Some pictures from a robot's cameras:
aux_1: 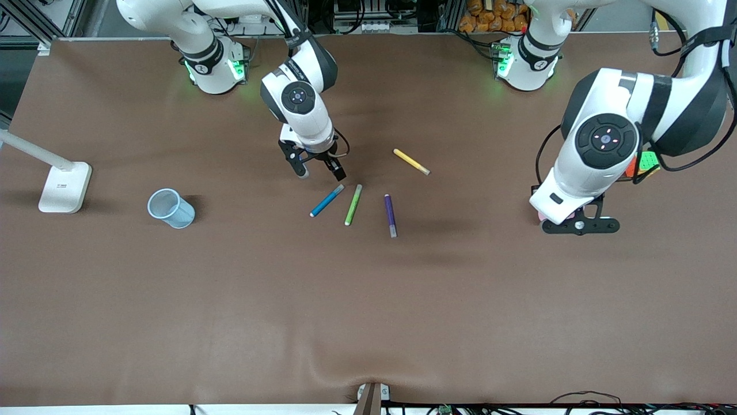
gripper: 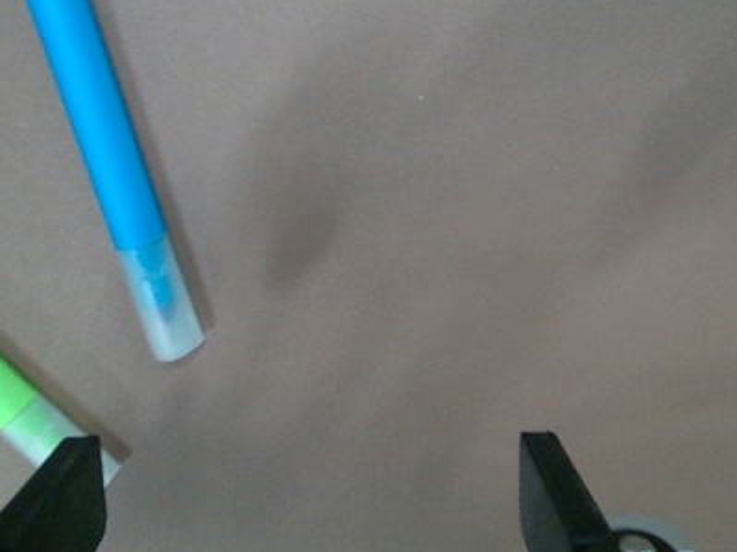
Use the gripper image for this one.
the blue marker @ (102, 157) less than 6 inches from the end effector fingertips yes
